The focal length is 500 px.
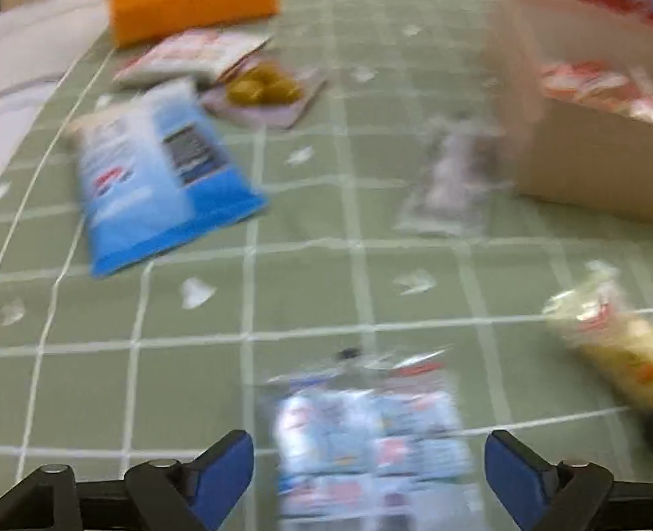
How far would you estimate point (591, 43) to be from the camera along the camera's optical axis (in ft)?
1.139

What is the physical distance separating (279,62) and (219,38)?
5.6 cm

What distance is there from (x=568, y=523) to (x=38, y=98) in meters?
0.452

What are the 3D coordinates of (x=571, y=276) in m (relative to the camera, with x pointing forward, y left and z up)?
(0.220, -0.118, -0.003)

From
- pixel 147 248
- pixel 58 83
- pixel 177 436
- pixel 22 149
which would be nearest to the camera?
pixel 177 436

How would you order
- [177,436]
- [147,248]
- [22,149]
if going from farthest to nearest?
[22,149], [147,248], [177,436]

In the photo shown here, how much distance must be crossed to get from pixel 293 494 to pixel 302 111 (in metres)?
0.235

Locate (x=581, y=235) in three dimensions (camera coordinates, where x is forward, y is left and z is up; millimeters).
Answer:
(239, -134, 18)

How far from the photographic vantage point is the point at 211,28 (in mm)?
408

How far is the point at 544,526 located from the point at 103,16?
1.994 feet

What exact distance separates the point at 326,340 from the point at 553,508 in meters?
0.133

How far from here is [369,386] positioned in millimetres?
178

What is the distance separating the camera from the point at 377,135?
0.291 m

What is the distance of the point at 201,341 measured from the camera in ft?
0.656

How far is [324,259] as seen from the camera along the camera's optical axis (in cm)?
22.7

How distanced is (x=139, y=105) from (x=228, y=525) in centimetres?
25.5

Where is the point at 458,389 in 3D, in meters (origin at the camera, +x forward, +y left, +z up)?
(0.184, -0.051, -0.048)

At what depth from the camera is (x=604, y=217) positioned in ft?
0.816

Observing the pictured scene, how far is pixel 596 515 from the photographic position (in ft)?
0.230

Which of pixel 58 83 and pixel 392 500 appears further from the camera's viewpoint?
pixel 58 83

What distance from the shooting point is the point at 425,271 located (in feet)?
0.728

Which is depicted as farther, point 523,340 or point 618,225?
point 618,225

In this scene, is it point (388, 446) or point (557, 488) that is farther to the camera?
point (388, 446)
